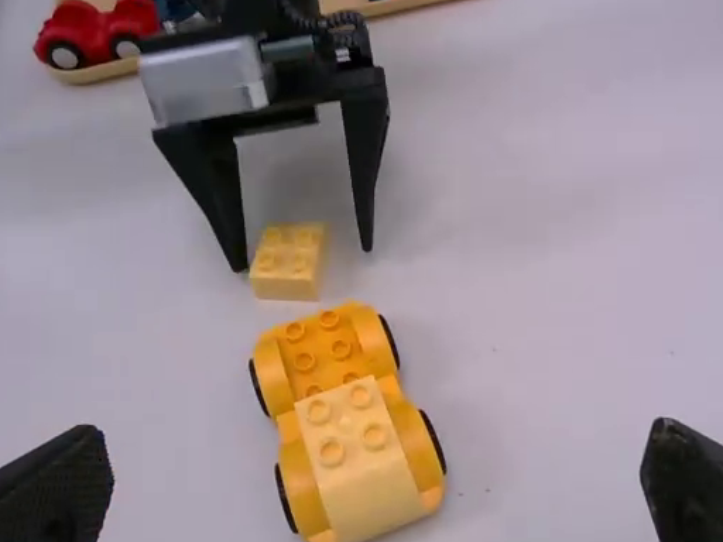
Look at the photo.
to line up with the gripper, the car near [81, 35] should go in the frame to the right.
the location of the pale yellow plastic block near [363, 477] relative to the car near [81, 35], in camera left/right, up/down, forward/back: 21 cm to the right, 23 cm down and 21 cm back
